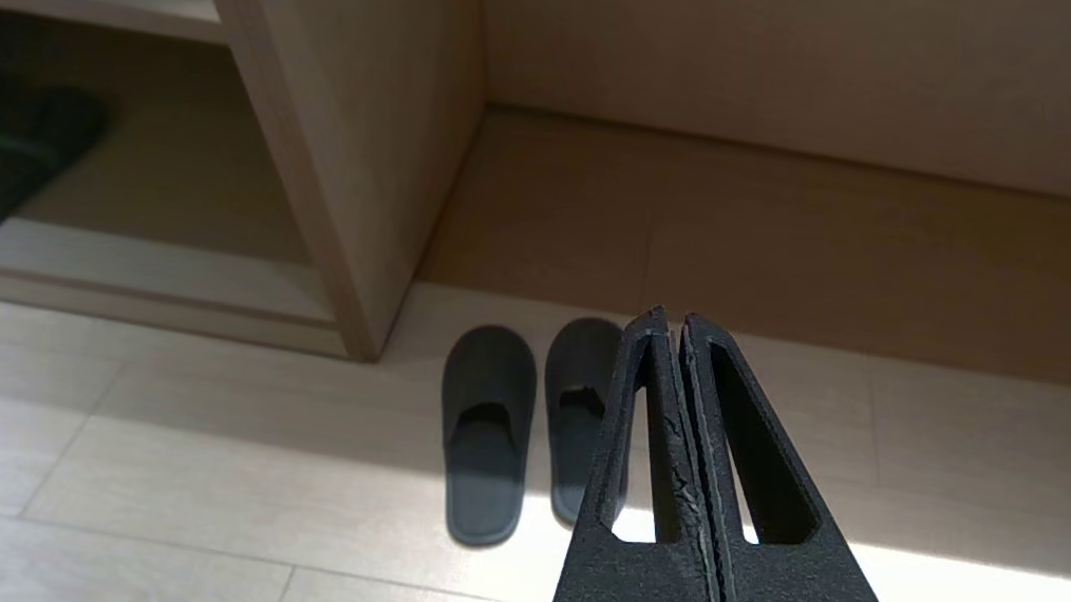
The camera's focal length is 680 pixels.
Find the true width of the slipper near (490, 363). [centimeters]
About 9.5 cm, judging by the image.
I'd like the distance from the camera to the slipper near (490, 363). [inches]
The depth is 30.9 in.
